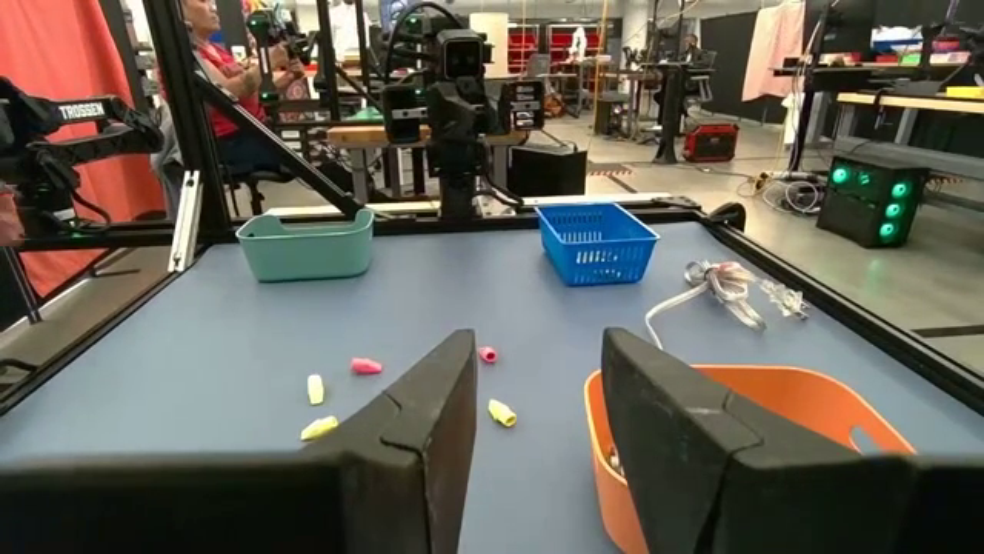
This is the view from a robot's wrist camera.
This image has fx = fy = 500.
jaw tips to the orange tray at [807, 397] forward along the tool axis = 16.3cm.
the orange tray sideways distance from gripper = 18.1cm to the right.
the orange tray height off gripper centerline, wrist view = 11.9cm down.
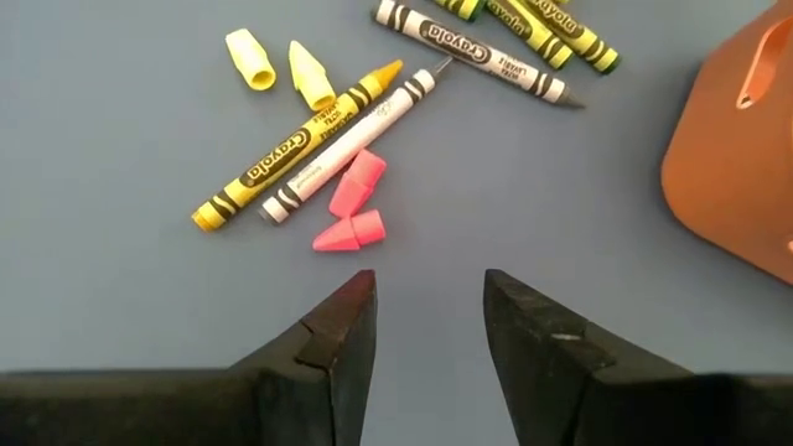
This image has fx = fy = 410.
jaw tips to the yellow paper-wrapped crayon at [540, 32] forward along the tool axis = 7.7cm.
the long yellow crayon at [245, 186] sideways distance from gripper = 6.2cm to the left.
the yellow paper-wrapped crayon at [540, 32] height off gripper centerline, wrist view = 7.0cm up.
